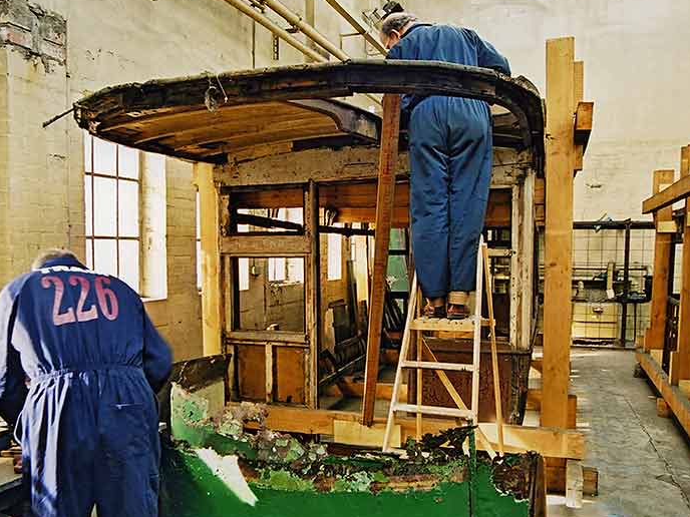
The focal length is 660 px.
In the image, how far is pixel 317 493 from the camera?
9.22ft

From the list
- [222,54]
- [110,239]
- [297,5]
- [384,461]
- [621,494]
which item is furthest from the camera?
[297,5]

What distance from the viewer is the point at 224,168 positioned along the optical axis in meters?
5.85

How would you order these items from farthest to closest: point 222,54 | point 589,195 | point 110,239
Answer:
point 589,195 > point 222,54 > point 110,239

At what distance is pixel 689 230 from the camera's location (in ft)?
24.7

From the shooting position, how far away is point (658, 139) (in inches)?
510

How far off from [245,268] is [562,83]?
485 centimetres

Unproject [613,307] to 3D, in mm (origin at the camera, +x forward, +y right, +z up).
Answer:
(12682, 4952, -922)

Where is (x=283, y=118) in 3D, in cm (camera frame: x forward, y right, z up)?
(453, -43, 95)

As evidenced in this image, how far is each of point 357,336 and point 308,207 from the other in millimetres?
4384

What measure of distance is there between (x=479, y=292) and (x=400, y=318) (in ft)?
20.9

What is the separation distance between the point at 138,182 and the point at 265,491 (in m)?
4.64

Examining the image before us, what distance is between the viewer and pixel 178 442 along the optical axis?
123 inches

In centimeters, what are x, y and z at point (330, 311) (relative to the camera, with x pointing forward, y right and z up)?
(886, -21, -71)

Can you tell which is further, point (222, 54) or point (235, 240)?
point (222, 54)

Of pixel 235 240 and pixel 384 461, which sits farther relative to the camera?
pixel 235 240

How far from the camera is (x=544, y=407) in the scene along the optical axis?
4769 mm

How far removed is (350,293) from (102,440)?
8.24 meters

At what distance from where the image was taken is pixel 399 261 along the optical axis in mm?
12695

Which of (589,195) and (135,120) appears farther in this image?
(589,195)

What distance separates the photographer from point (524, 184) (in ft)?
17.2

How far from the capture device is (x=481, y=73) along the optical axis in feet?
11.7

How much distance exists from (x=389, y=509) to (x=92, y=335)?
1.49 metres
